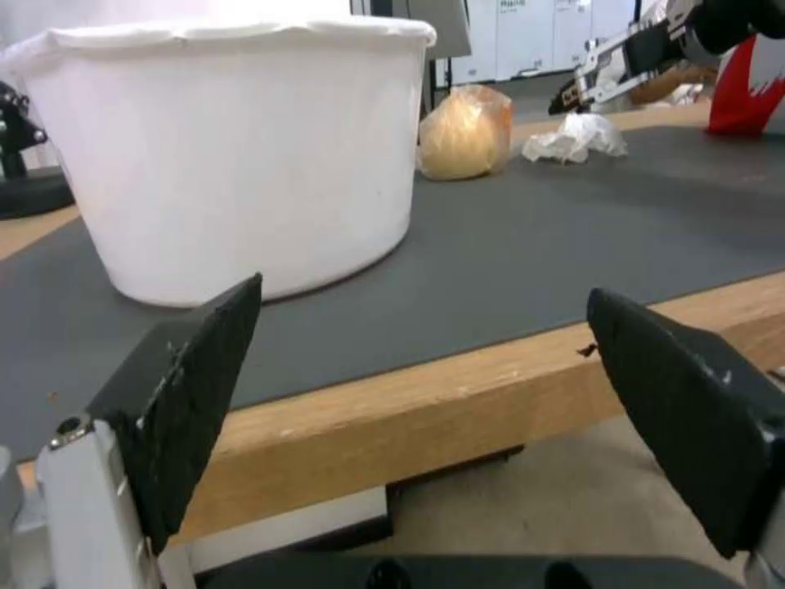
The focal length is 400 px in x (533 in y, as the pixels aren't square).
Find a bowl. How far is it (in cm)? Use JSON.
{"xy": [229, 148], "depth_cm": 16.3}
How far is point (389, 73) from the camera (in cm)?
19.0
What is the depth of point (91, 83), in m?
0.152
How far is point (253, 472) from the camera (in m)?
0.132
